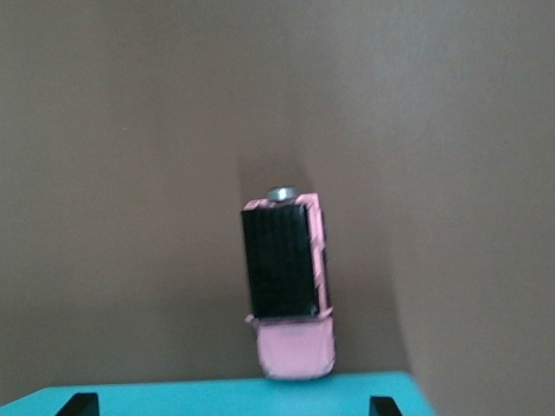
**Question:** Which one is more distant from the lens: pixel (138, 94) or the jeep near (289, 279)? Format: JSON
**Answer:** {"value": "pixel (138, 94)"}

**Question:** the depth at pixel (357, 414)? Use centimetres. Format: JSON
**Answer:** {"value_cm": 23.6}

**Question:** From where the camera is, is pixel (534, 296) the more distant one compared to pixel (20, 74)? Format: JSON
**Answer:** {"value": false}

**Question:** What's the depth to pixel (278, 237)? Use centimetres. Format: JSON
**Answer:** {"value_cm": 27.7}

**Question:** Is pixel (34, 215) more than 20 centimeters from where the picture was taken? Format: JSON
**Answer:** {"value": true}

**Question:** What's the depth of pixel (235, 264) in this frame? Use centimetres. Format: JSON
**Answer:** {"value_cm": 32.8}

